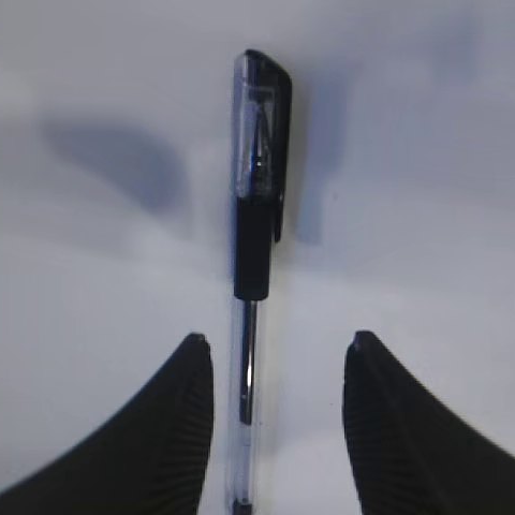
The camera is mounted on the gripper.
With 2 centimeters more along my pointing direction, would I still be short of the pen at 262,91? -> Yes
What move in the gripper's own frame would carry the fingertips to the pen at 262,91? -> 0.2 centimeters to the left; 5.1 centimeters up; 4.2 centimeters forward
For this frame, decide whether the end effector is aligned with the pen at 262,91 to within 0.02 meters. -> No
